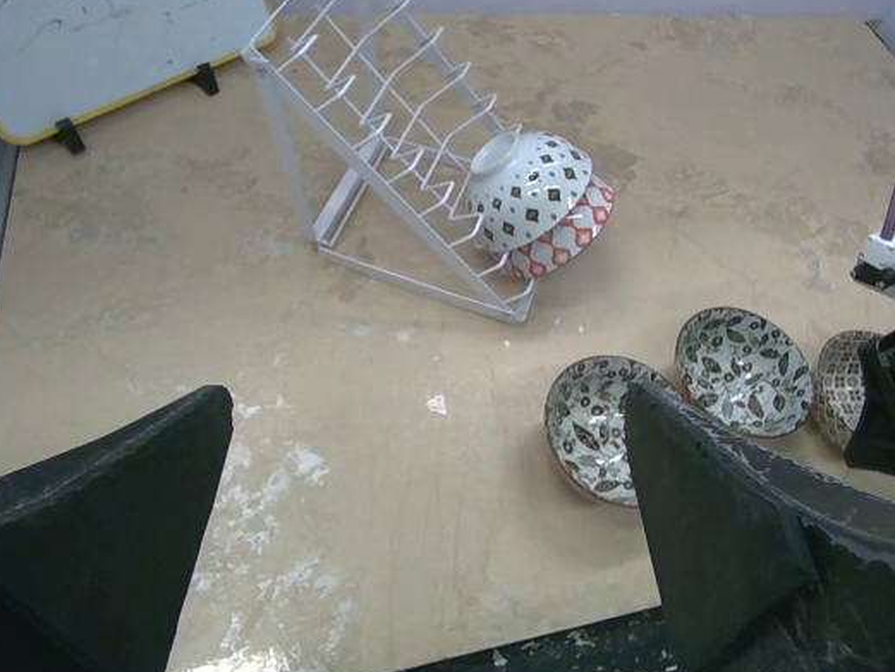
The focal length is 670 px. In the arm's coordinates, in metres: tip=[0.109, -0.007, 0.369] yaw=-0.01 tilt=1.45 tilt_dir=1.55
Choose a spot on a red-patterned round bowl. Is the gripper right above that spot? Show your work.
Red-patterned round bowl: at (555, 248)
Going straight down, the gripper lands at: (366, 641)
Gap right in the image ≈ 0.126 m
Gap up in the image ≈ 0.273 m
Image right, in the arm's axes = (cos(yaw), sin(yaw)) = (cos(-0.01), sin(-0.01)) = (1.000, -0.010)
Image up, in the arm's axes = (-sin(yaw), cos(yaw)) = (0.010, 1.000)
Move = gap right × image right + gap up × image up = 0.126 × (1.000, -0.010) + 0.273 × (0.010, 1.000) = (0.129, 0.272) m
Target = tip + move = (0.109, -0.007) + (0.129, 0.272) = (0.238, 0.265) m
Distance to move = √(0.129² + 0.272²) = 0.301 m
Lined up (within 0.02 m)? 0.301 ≥ 0.02, so no
